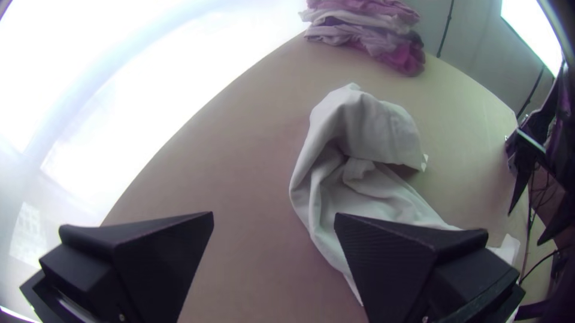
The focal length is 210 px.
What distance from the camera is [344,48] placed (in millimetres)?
458

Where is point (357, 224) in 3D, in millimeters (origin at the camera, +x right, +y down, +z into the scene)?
(38, 26, 85)

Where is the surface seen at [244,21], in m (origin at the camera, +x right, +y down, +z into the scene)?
(-0.085, -0.423, 0.497)

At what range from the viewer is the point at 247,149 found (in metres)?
0.326

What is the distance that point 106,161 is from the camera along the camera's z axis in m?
0.368

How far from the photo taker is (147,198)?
1.005ft

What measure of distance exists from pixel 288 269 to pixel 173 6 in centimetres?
56.5

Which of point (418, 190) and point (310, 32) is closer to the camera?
point (418, 190)

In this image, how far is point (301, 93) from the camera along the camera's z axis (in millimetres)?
378

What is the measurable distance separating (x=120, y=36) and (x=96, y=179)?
1.072 feet

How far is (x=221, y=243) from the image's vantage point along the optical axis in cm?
25.4

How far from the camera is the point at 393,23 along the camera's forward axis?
13.27 inches

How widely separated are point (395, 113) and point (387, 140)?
34mm

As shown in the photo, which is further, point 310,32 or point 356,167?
point 310,32

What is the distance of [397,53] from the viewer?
1.222 feet

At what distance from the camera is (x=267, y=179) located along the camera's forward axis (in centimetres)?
29.4

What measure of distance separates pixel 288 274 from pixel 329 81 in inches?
14.13

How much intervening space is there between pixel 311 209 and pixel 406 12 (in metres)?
0.495

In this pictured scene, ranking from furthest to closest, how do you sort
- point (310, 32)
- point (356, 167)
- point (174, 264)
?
point (310, 32) → point (356, 167) → point (174, 264)

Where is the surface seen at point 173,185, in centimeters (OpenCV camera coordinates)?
(-16.4, 3.2, 31.2)

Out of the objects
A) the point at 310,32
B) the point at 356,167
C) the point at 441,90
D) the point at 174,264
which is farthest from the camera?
the point at 310,32

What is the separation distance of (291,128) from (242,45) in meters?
0.370

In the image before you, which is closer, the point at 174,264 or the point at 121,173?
the point at 174,264
